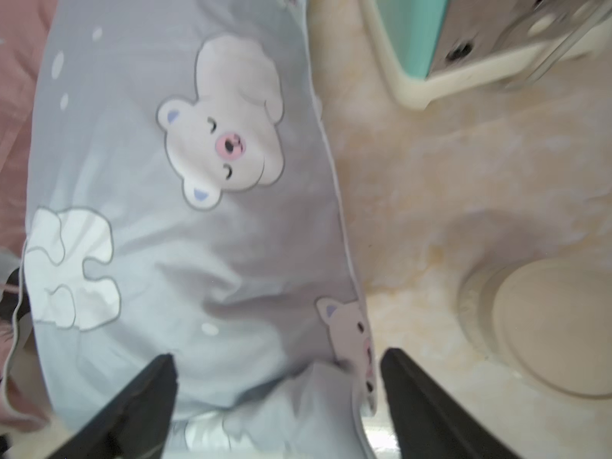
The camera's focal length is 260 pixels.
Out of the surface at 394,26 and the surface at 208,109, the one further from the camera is the surface at 394,26.
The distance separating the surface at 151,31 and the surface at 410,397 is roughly 9.2 inches.
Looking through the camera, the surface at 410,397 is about 3.2 inches away.
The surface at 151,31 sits 6.4 inches from the camera.
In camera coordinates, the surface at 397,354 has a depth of 3.6 inches.
